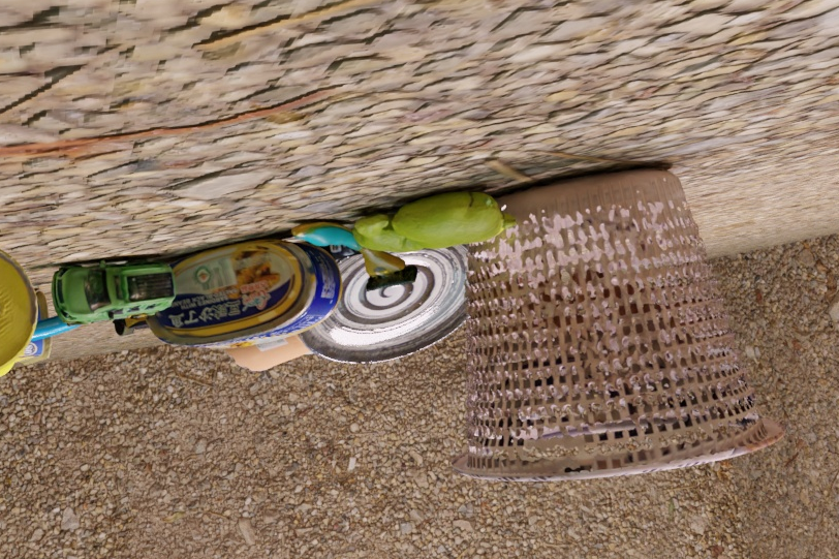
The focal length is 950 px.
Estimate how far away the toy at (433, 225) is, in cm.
62.7
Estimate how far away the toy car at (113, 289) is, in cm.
67.0
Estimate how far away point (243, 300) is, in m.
0.683
